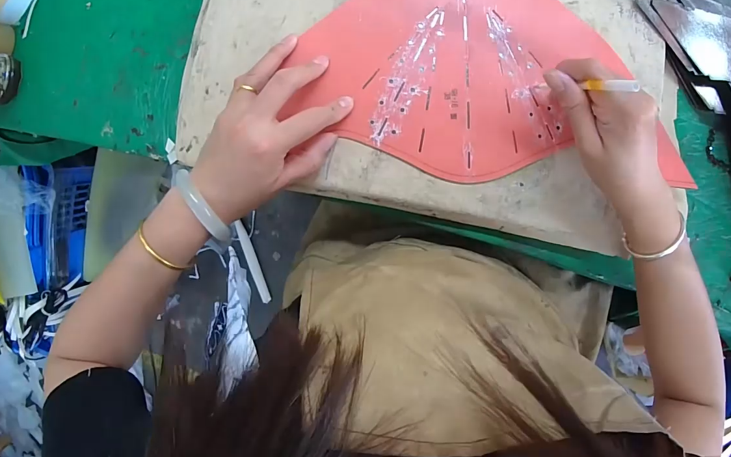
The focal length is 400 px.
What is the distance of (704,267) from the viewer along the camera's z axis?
0.306 meters

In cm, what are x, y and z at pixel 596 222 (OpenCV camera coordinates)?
(19.1, -0.8, 29.1)

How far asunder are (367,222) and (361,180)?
15.1cm

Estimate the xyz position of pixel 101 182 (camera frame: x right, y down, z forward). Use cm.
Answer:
(-61.3, -11.8, 77.5)

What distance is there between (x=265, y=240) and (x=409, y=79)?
831 millimetres

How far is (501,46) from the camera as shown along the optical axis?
10.79 inches

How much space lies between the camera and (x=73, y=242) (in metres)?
0.779

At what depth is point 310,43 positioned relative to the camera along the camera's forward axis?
283 mm

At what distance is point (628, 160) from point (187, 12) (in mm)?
379

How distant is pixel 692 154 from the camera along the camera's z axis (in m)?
0.293

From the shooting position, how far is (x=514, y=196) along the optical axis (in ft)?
0.965

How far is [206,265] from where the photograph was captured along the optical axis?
41.15 inches

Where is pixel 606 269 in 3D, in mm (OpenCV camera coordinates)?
(221, 35, 319)

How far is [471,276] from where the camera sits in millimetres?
252

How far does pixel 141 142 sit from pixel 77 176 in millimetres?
579

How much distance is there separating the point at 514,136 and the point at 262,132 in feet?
0.599

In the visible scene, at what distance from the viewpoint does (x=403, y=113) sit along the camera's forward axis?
28.9 cm
